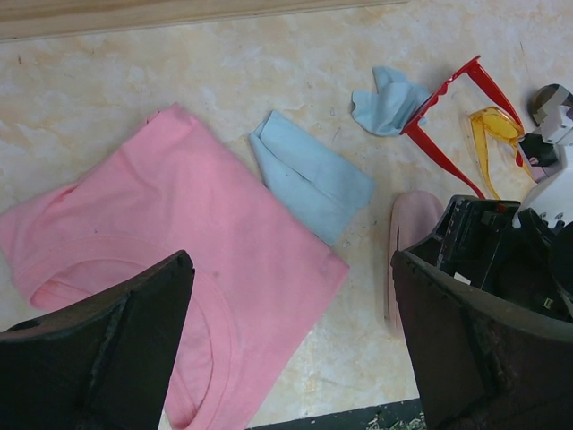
What's the approach distance from the fingertips to the light blue cloth at (315, 183)?
A) 96 millimetres B) 179 millimetres C) 51 millimetres D) 333 millimetres
B
Advance the TCP 50 millimetres along its approach direction: would it remain short of the pink cloth at (172, 192)?
A) No B) Yes
B
Sideways adjustment for the light blue cloth at (315, 183)?
A) left: 23 millimetres B) right: 23 millimetres
B
What side-to-side motion aligns the claw with the pink cloth at (172, 192)?
A) left: 101 millimetres B) right: 101 millimetres
A
